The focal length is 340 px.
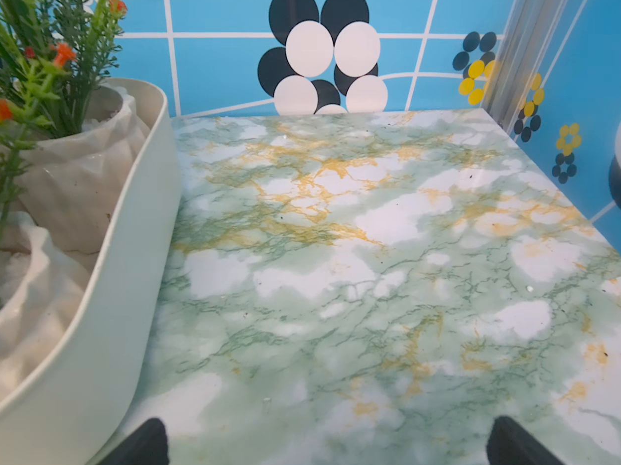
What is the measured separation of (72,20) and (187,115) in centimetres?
23.4

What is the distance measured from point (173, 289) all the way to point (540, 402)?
22.7 cm

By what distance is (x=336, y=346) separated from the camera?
197mm

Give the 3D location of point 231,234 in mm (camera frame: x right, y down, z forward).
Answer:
(-60, 2, 260)

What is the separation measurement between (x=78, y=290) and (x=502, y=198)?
1.047ft

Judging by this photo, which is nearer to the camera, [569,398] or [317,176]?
[569,398]

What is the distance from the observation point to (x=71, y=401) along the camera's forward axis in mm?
122

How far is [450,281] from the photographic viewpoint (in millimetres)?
234

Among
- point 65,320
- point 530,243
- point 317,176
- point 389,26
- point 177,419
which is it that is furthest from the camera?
point 389,26

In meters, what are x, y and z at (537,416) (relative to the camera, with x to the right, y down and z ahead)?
(0.121, 0.091, 0.171)

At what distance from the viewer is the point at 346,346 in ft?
0.647

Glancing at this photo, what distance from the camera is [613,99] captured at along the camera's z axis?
12.70 inches

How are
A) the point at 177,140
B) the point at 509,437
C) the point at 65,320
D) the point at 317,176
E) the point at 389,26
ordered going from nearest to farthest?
1. the point at 509,437
2. the point at 65,320
3. the point at 317,176
4. the point at 177,140
5. the point at 389,26

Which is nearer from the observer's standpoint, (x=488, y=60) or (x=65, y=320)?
(x=65, y=320)

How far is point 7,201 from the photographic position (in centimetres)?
13.7

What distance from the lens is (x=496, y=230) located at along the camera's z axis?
271mm

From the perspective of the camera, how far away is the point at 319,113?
1.483 feet

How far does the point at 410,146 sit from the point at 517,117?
207mm

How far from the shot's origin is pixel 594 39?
1.118 feet

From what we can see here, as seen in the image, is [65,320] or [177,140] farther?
[177,140]

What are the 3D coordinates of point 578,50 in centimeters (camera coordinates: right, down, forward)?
(28.9, -18.3, 35.9)

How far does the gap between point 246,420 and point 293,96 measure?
1.209 ft

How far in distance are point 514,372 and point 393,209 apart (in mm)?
145
